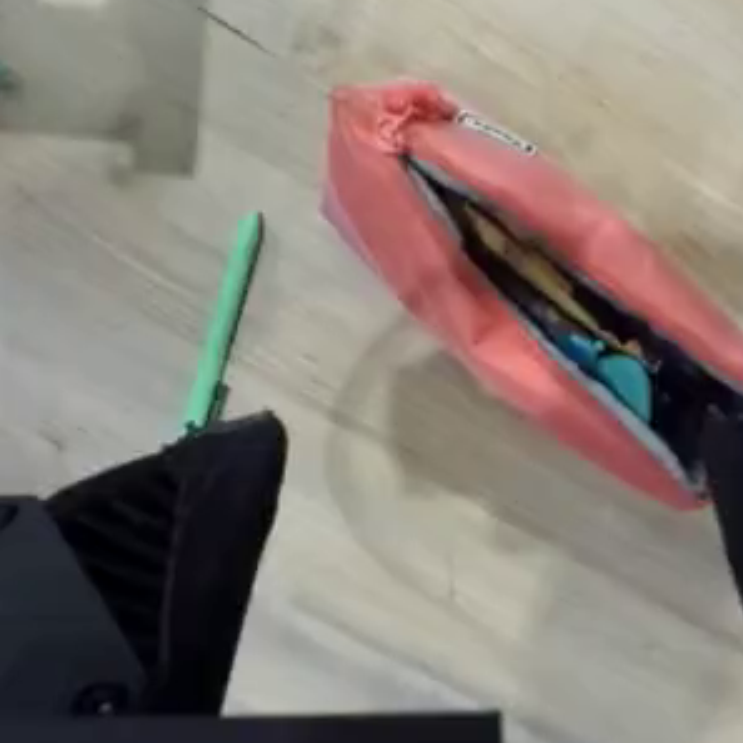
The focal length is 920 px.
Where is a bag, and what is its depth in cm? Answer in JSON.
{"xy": [586, 331], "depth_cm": 40.8}
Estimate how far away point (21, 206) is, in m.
0.425
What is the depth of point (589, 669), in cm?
45.8
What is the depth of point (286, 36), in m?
0.419
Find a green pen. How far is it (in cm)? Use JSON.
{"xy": [208, 394], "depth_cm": 43.0}
